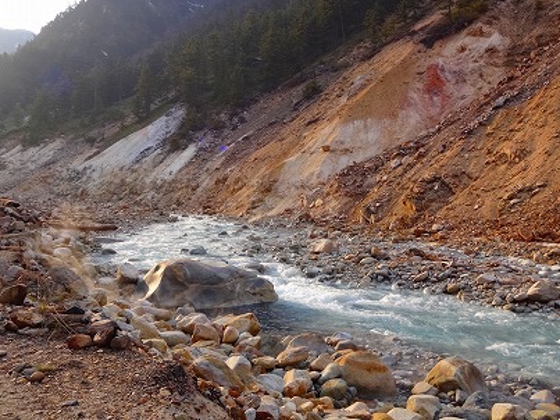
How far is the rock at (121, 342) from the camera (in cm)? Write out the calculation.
Edge pixels: (109, 344), (132, 344)
True size ≈ 31.3 cm
Size in pixels = 132 - 109 = 23 px
Focal length ≈ 520 px
Depth = focal length * true size / size in pixels = 520 * 31.3 / 23 = 707.7 cm
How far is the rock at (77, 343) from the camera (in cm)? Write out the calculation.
Edge pixels: (66, 343), (92, 340)
True size ≈ 36.5 cm
Size in pixels = sqrt((92 - 66)^2 + (343 - 340)^2) = 26 px
Depth = focal length * true size / size in pixels = 520 * 36.5 / 26 = 730.0 cm
